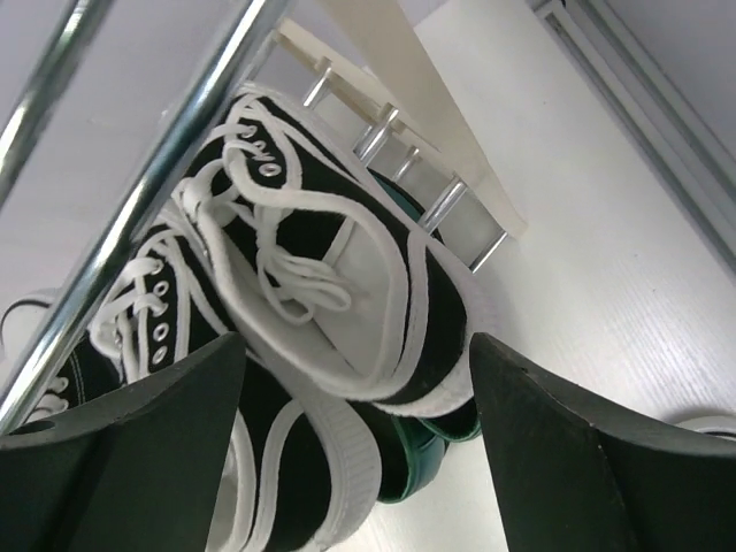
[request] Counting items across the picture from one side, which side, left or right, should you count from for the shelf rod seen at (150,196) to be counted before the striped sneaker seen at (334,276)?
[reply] left
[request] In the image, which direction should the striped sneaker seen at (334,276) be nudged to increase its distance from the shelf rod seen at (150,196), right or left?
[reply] right
